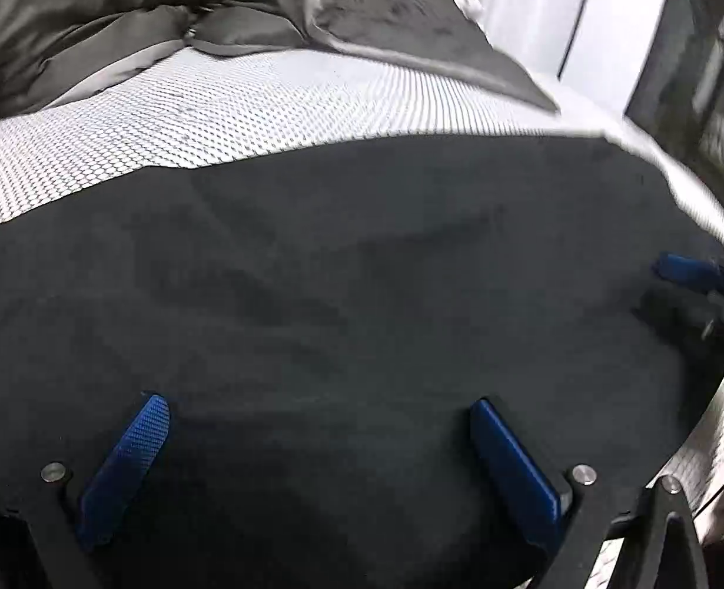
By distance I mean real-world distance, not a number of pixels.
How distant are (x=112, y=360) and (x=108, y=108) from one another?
1.208 ft

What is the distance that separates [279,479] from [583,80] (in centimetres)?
239.7

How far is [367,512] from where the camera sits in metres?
0.11

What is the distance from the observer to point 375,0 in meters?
0.63

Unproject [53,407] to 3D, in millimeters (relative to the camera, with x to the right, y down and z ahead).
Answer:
(-118, 44, 98)

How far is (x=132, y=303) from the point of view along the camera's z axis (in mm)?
140

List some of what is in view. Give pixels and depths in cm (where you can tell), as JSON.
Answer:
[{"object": "dark grey pillow", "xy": [418, 27]}, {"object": "rumpled grey duvet", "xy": [35, 27]}, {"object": "white honeycomb-patterned bed", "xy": [212, 116], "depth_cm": 30.5}]

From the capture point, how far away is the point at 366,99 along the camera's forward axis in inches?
15.61

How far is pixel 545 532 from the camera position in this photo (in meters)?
0.06

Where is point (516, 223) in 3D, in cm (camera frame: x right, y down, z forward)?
(10.8, -4.9, 23.5)

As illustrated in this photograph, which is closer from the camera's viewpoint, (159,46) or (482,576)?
(482,576)

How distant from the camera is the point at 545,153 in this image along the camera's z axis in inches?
12.64

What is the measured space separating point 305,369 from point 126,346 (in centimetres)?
7.5

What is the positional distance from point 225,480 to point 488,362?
0.12m

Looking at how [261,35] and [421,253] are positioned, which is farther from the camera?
[261,35]

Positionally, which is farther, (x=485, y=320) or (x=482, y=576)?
(x=485, y=320)

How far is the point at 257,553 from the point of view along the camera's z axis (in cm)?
9.3

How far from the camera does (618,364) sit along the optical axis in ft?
0.57
